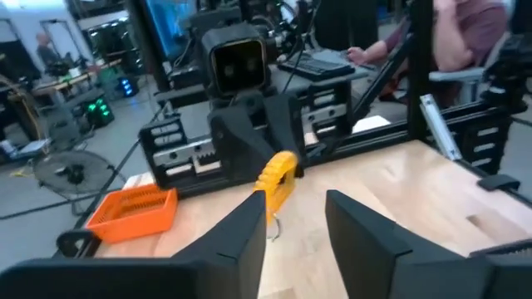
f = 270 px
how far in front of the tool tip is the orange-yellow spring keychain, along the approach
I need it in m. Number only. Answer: 0.030
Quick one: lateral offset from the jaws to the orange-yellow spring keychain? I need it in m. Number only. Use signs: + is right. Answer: -0.006
